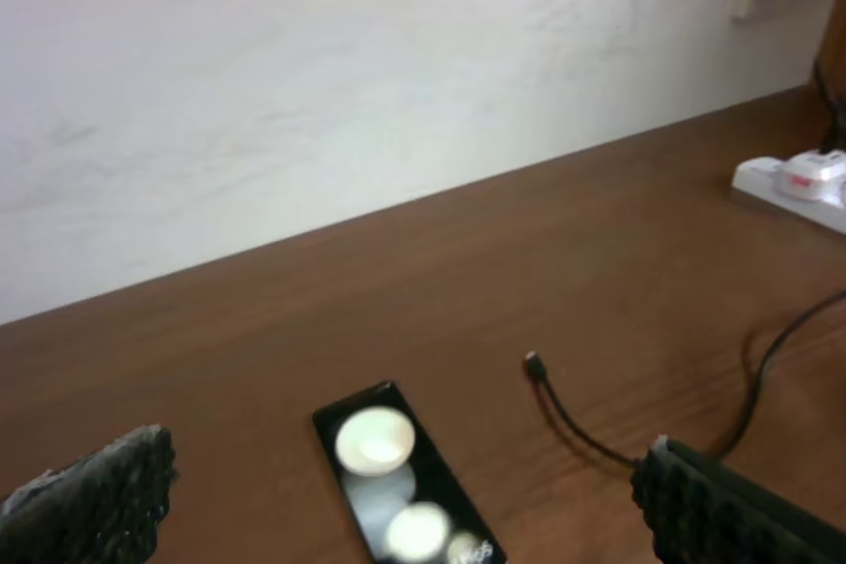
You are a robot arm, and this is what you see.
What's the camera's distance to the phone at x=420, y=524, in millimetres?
I'd estimate 311 millimetres.

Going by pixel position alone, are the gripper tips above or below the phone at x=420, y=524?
The gripper tips appear above the phone at x=420, y=524 in the photo.

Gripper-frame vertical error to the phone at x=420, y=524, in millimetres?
Approximately 197 millimetres down.

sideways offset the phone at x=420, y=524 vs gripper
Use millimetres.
Probably 3 millimetres right.

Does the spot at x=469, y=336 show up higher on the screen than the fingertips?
Yes.

